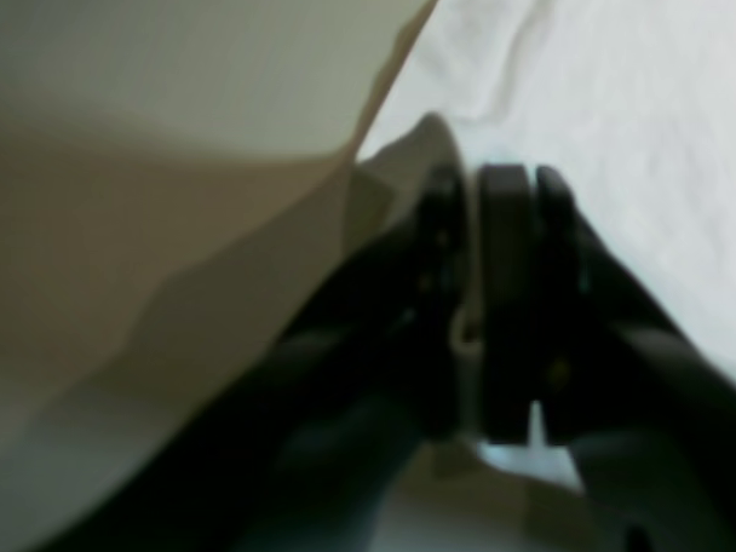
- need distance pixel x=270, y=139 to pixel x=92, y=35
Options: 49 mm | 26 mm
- 49 mm
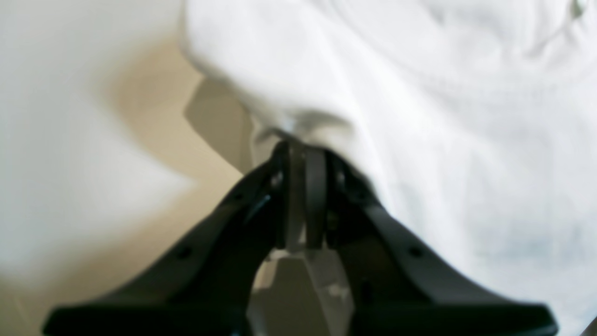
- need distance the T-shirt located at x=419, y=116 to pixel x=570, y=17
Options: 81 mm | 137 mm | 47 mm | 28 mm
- 137 mm
